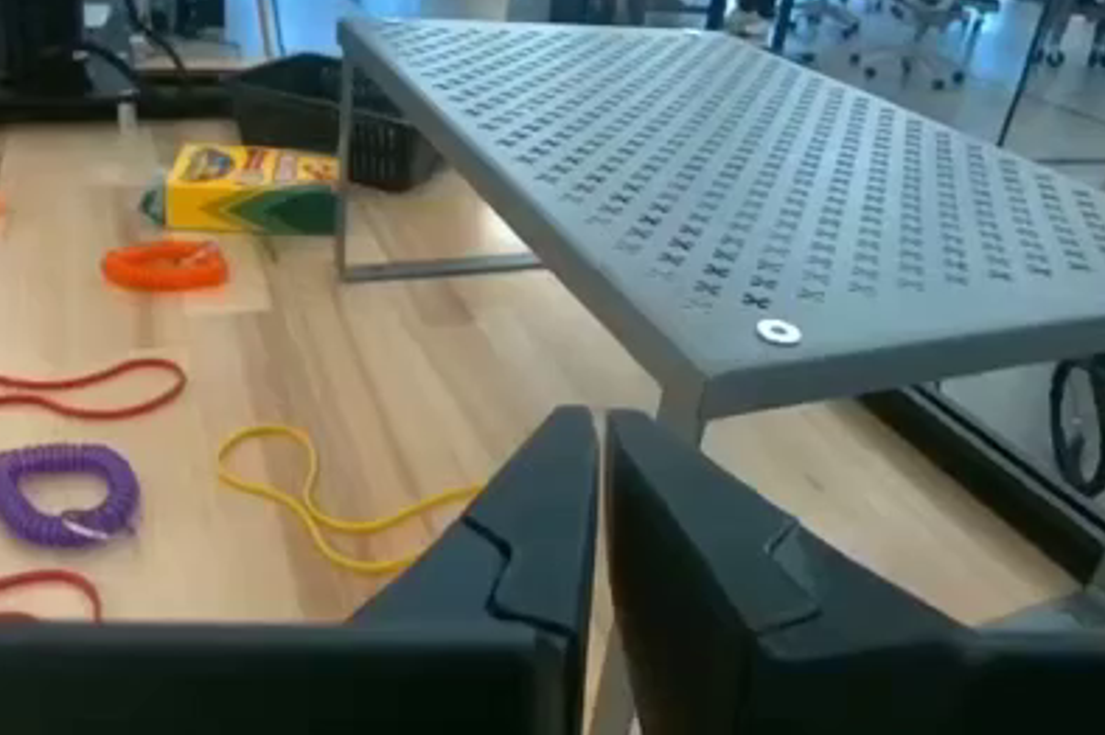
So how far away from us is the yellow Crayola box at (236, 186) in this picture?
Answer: 20.3 in
